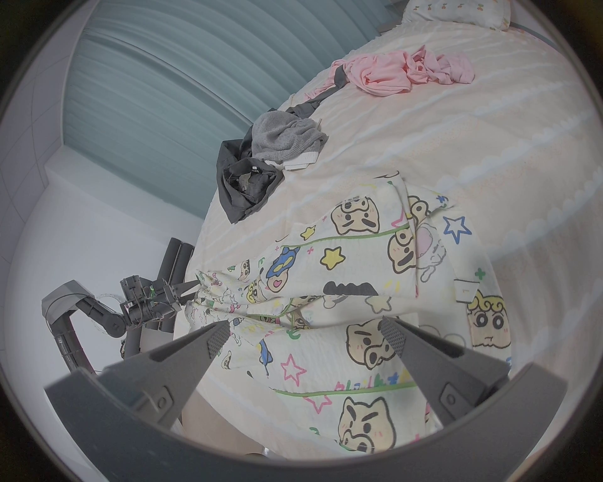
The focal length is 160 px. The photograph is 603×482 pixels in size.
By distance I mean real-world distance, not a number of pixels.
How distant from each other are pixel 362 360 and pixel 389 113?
1.080 ft

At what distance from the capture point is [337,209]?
0.551ft

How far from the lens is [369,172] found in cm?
18.5

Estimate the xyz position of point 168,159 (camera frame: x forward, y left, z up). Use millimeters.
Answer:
(1397, 1505, 939)

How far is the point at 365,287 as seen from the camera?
12.3 centimetres

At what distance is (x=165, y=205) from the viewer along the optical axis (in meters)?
1.851

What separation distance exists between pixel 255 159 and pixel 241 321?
0.338 metres

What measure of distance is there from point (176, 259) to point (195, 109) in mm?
1760

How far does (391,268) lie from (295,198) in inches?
8.04

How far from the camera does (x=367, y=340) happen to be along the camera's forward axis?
4.20 inches

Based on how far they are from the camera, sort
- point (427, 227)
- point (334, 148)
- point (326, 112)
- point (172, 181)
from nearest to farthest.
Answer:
point (427, 227) < point (334, 148) < point (326, 112) < point (172, 181)

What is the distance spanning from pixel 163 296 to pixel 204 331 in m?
0.432

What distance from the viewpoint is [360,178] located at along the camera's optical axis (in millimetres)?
192

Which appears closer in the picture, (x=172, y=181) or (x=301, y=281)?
(x=301, y=281)

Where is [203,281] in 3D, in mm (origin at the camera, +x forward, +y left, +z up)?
(382, 258, -105)

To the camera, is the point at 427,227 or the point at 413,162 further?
the point at 413,162

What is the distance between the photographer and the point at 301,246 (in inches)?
7.03

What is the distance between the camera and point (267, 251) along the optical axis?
0.266 m

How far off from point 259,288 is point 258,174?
0.285m

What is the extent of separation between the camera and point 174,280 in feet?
5.482

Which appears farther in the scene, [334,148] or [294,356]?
[334,148]

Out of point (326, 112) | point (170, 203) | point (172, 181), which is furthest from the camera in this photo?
point (170, 203)

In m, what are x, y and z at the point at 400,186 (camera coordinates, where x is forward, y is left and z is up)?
(0.136, -0.095, 0.052)
